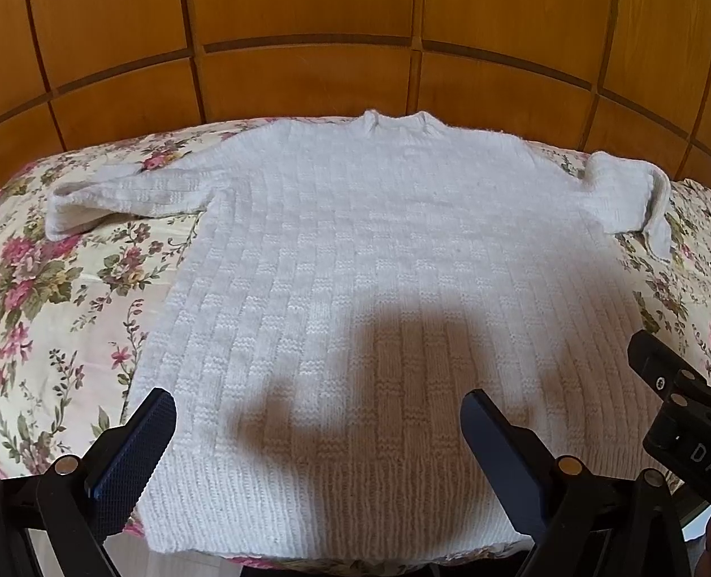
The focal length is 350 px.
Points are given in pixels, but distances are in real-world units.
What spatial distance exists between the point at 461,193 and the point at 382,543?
335 mm

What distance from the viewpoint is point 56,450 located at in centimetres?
16.3

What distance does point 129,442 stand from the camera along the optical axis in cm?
6.8

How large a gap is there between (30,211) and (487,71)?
79.0 cm

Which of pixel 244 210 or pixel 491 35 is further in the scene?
pixel 491 35

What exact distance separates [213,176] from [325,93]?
0.31 meters

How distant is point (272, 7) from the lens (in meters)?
0.42

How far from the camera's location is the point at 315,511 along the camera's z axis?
15.9cm

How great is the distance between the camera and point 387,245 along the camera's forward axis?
294 millimetres

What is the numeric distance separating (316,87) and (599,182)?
0.48 m

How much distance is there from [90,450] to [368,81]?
2.061 ft

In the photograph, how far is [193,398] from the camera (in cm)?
19.2

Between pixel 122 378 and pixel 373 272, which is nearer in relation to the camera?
pixel 122 378

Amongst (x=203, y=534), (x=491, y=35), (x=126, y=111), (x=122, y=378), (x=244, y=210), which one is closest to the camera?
(x=203, y=534)

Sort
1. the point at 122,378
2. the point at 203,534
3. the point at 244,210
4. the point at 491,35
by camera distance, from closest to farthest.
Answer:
the point at 203,534
the point at 122,378
the point at 244,210
the point at 491,35

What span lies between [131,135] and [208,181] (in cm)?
41.7

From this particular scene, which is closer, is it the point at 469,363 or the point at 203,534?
the point at 203,534

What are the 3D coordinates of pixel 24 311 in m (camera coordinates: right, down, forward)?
(-0.325, 0.021, 0.228)

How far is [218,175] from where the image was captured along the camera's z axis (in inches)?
14.29

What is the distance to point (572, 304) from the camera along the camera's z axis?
255 mm

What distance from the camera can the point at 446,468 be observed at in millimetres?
171

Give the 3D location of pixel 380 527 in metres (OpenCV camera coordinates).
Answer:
(0.017, 0.128, 0.156)

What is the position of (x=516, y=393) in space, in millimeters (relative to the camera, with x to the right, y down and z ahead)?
(105, 66, 201)
